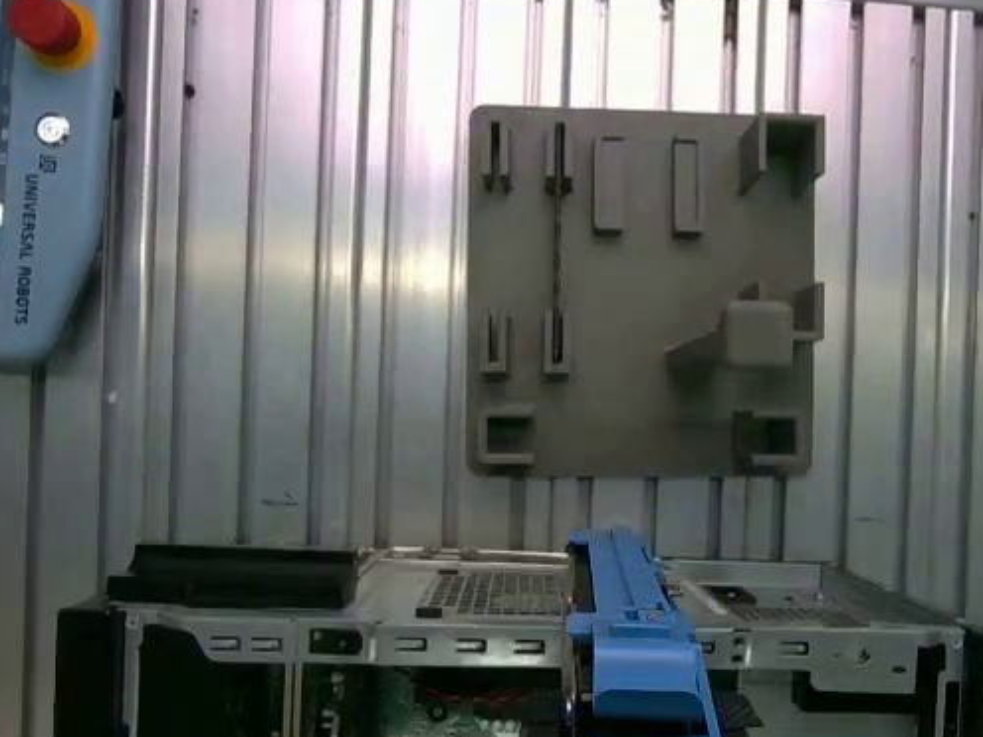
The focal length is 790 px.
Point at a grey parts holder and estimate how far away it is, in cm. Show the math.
Location: (645, 298)
Edge pixels: (642, 474), (646, 114)
Apparent size = sqrt((646 - 642)^2 + (474 - 114)^2) = 360 px
Actual size ≈ 21.4 cm
Depth = focal length * actual size / apparent size = 790 * 21.4 / 360 = 47.0 cm
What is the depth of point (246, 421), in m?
0.463
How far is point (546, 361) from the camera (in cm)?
44.0
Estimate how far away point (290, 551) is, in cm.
32.7
